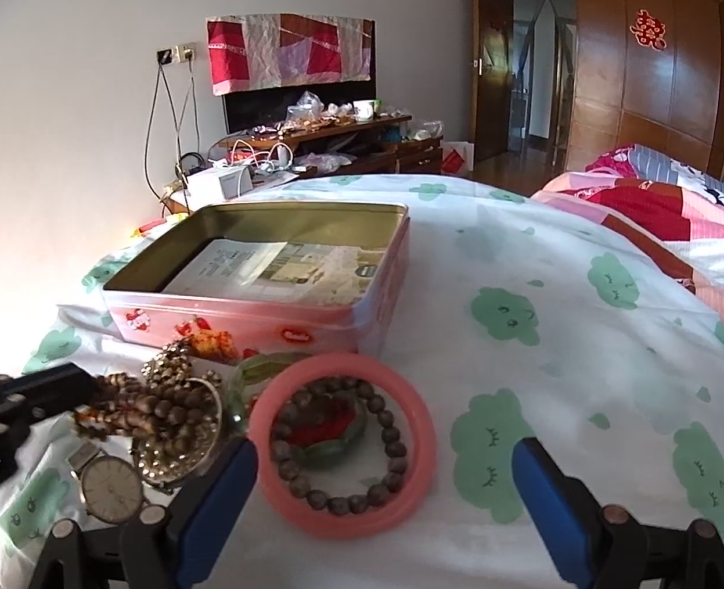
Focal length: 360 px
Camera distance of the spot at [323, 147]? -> Approximately 155.0 centimetres.
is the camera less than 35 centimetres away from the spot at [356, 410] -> yes
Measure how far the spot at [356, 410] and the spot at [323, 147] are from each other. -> They're about 159.3 centimetres apart.
